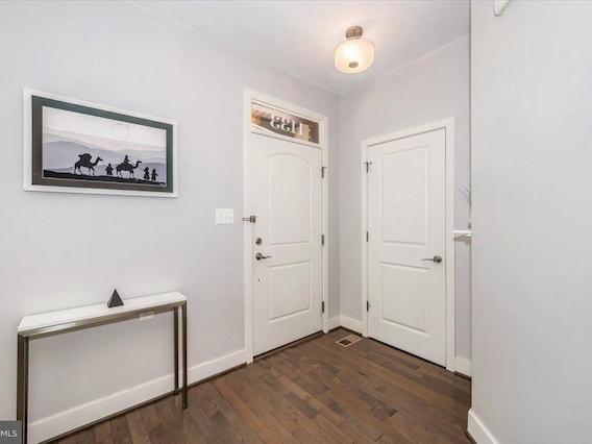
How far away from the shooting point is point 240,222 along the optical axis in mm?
2382

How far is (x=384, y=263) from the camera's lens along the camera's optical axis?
288cm

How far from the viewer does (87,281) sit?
5.36 ft

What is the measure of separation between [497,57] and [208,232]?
2149 mm

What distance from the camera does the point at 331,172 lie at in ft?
10.6

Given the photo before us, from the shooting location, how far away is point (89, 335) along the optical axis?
5.40 ft

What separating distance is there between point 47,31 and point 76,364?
2022mm

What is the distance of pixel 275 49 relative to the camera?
237 centimetres

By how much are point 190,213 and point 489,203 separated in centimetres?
199

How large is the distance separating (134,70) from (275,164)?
1337 millimetres

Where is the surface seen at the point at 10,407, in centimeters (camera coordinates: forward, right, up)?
(140, -159, -103)

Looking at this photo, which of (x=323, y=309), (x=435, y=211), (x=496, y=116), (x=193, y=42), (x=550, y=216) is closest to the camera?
(x=550, y=216)

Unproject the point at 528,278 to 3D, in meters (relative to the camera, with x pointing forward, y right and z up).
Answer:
(1.24, 1.03, -0.25)

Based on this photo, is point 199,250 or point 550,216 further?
point 199,250

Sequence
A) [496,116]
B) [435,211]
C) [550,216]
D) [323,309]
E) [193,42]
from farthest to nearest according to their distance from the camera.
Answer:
[323,309] → [435,211] → [193,42] → [496,116] → [550,216]

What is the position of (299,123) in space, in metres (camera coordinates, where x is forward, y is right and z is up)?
(2.92, 0.03, 1.08)

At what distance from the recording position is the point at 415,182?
8.60ft

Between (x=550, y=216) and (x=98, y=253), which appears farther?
(x=98, y=253)

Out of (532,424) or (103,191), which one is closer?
(532,424)

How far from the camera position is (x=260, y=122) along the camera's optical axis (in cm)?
256

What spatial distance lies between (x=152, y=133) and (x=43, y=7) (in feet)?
2.83

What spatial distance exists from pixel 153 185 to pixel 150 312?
34.8 inches

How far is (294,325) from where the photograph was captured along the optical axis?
2.82m
